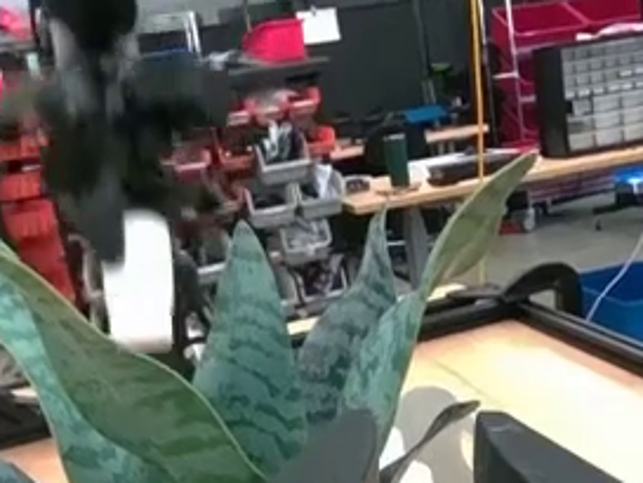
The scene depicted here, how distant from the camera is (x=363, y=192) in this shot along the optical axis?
2689 millimetres

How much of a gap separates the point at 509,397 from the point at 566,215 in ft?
14.319

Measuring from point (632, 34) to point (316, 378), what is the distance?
2.780 metres

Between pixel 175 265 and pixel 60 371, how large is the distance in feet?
1.022

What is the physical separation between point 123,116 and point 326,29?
182.11 inches

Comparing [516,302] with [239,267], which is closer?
[239,267]

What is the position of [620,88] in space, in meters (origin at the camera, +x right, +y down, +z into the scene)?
(1.051, -0.533, 2.682)

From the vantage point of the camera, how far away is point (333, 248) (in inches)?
98.24

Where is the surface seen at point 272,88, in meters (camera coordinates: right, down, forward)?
(-0.147, -0.459, 2.363)

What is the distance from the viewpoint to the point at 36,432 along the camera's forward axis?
2.254 ft

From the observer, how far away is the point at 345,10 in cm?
495.0

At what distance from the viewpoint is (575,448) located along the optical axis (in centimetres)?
51.0

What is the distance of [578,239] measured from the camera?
4.298 meters

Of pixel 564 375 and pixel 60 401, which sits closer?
pixel 60 401

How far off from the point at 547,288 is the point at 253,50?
1773 mm

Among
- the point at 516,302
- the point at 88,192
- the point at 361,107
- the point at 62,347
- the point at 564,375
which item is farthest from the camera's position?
the point at 361,107

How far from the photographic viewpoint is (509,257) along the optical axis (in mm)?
4137

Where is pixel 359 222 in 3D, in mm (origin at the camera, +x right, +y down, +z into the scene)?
(132, -60, 2622)

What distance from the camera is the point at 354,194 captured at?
8.702ft

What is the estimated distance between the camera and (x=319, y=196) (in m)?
2.423

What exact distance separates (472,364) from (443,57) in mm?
4661

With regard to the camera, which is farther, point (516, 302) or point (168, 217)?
point (516, 302)

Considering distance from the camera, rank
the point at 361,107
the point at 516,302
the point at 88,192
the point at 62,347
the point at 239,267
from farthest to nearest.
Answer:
1. the point at 361,107
2. the point at 516,302
3. the point at 88,192
4. the point at 239,267
5. the point at 62,347
